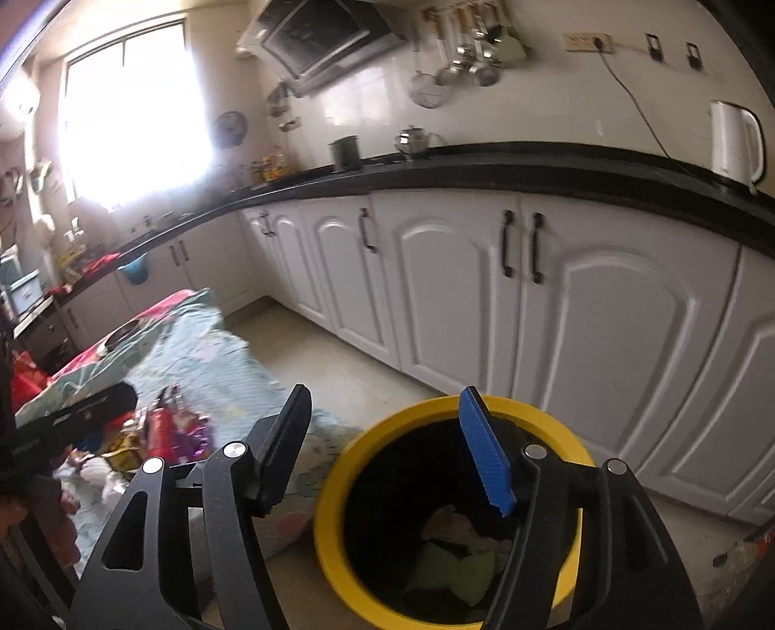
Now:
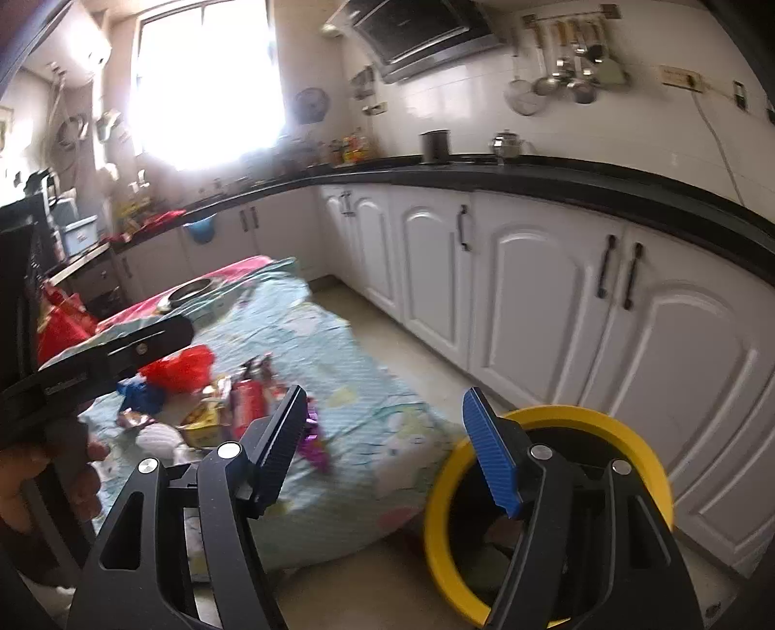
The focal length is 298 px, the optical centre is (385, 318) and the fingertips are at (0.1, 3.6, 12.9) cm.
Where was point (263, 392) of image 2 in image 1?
[172, 418]
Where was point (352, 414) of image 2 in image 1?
[239, 429]
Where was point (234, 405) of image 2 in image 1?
[148, 432]
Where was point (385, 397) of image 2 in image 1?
[269, 409]
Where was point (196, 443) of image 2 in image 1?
[120, 467]
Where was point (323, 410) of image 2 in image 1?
[218, 428]
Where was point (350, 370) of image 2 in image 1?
[242, 388]
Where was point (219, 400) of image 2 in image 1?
[135, 429]
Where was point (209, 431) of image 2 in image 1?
[125, 455]
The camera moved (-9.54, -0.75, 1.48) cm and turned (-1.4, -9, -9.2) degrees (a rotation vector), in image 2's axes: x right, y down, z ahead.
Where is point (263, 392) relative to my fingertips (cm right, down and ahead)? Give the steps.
Match in image 1: (172, 418)
Lens distortion: too large to triangulate
Depth by eye ≈ 31.5 cm
Right of the camera ≈ -14.1 cm
Down from the camera ≈ 8.5 cm
From the fingertips = (right, down, depth) − fingertips = (-14.1, 8.5, 31.5) − (0.1, 3.6, 12.9) = (-14.2, 4.9, 18.6) cm
Between the fingers? no
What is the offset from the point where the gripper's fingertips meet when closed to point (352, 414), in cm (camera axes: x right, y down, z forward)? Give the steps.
Match in image 1: (239, 429)
Lens distortion: too large to triangulate
Depth by eye ≈ 29.0 cm
Right of the camera ≈ -3.4 cm
Down from the camera ≈ 9.8 cm
From the fingertips = (right, down, depth) − fingertips = (-3.4, 9.8, 29.0) − (0.1, 3.6, 12.9) = (-3.5, 6.2, 16.1) cm
Between the fingers? no
